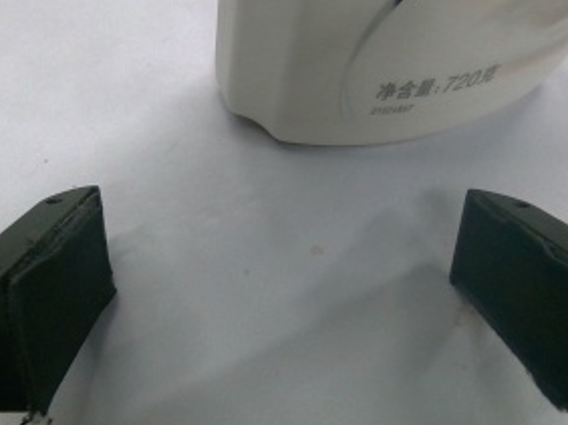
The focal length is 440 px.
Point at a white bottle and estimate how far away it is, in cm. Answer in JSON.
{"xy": [367, 61], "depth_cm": 9.0}
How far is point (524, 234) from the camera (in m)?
0.076
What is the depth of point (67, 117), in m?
0.124
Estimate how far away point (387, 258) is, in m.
0.108
